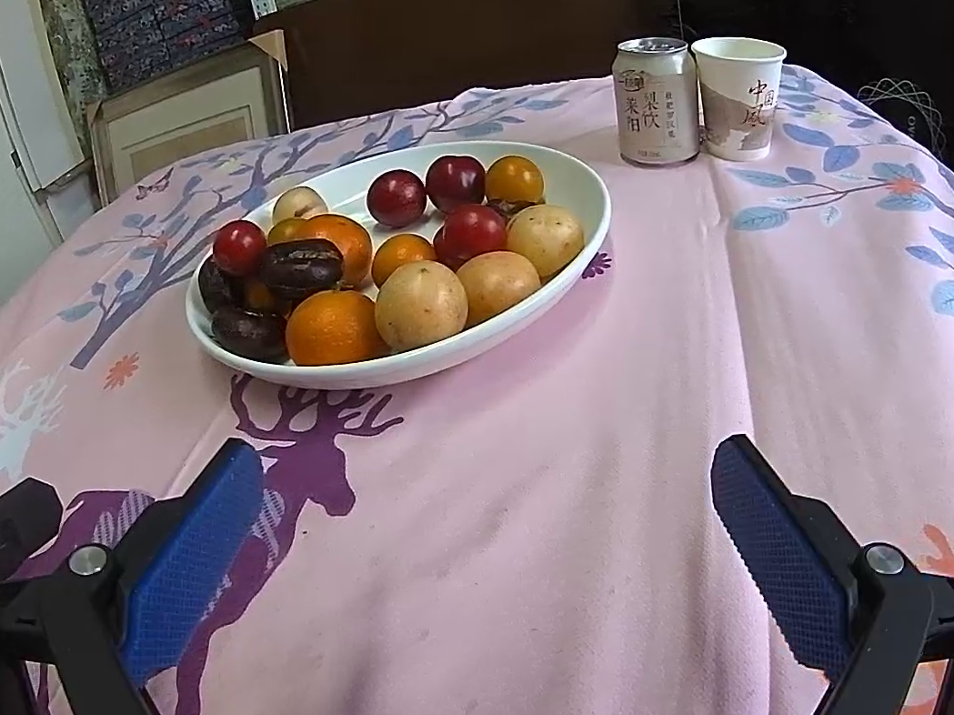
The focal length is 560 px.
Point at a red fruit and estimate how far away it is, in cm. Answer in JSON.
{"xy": [396, 196], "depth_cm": 35.9}
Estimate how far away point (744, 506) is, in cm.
9.4
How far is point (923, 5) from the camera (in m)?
0.81
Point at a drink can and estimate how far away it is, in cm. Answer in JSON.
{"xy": [655, 73], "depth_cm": 36.8}
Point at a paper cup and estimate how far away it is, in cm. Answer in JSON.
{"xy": [740, 73], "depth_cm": 34.5}
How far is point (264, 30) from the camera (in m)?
1.14
